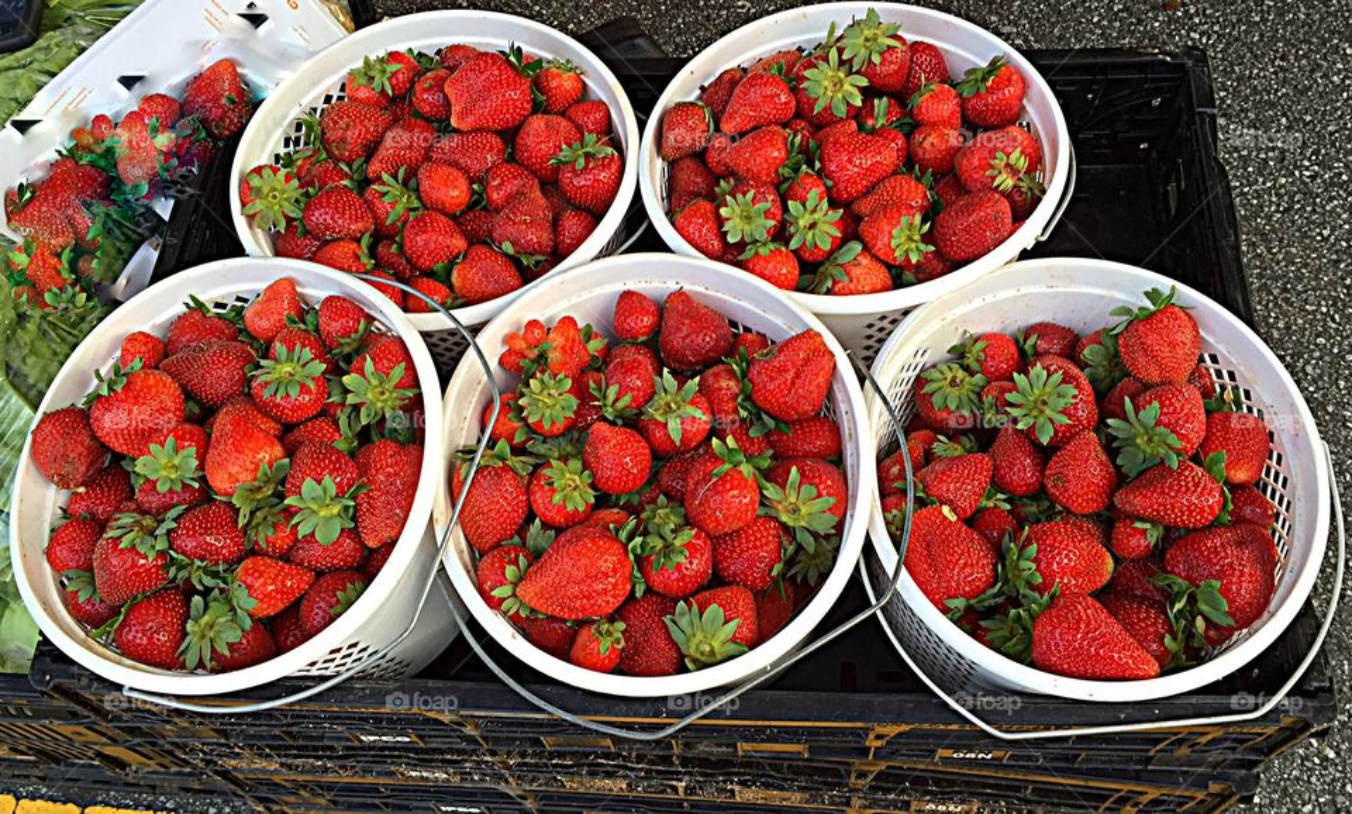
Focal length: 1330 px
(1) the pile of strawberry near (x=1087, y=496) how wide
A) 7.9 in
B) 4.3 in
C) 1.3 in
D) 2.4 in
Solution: A)
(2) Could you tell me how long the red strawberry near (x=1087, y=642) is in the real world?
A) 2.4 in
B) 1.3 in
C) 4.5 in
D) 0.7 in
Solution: A)
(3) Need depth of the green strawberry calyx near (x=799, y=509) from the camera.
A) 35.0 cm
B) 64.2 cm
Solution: B)
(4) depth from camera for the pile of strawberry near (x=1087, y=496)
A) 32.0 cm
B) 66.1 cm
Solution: B)
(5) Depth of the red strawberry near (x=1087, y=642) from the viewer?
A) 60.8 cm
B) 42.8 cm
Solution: A)
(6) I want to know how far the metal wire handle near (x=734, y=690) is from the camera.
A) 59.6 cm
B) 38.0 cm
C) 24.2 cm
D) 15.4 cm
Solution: A)
